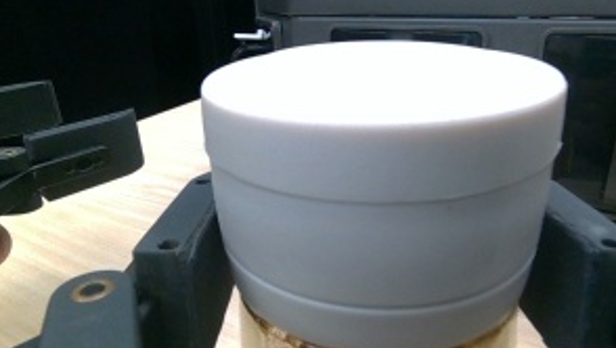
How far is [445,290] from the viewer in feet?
0.202

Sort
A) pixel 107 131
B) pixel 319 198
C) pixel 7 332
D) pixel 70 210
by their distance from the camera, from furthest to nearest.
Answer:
pixel 70 210, pixel 7 332, pixel 107 131, pixel 319 198

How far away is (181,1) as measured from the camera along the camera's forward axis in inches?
63.78

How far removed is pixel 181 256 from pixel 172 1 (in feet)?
5.693

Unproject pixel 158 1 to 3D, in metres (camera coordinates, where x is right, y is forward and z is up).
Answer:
(-0.528, 1.628, 0.611)

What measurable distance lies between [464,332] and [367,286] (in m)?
0.019

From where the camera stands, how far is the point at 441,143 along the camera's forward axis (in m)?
0.053

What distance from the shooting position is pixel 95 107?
1497 mm

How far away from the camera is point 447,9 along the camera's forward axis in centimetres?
19.0

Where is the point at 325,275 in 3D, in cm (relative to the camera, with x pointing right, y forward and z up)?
(0.2, 6.1, -1.4)

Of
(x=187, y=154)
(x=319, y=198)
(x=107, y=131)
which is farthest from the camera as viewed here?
(x=187, y=154)

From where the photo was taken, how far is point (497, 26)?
18.3 cm

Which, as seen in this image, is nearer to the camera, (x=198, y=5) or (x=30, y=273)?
(x=30, y=273)

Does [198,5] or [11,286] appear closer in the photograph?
[11,286]

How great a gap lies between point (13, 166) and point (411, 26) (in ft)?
0.526

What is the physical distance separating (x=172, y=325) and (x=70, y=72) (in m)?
1.528

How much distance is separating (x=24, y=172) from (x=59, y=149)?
1.4 centimetres

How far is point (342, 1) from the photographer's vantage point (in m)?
0.212

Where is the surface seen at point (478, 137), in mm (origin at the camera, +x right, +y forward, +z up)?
(20, 54, 4)

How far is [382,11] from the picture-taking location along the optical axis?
20.5 centimetres

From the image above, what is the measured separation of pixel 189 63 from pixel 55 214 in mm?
1482

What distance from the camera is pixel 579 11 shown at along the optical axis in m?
0.168

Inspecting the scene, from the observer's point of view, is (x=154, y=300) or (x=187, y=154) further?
(x=187, y=154)
